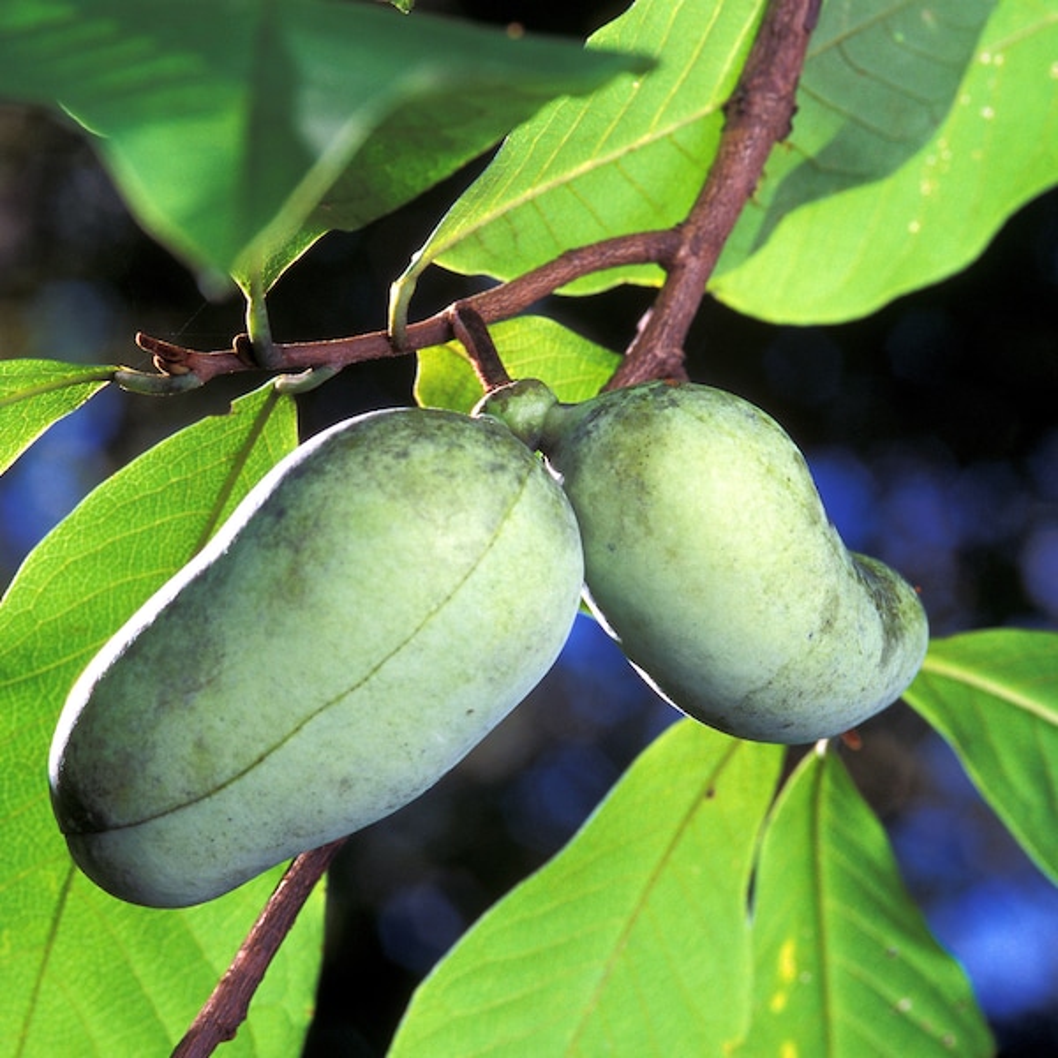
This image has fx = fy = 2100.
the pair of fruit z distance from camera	291 mm
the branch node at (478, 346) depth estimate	336 mm
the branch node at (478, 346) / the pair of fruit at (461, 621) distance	62 mm
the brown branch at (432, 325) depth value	340 mm
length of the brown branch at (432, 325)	86 mm
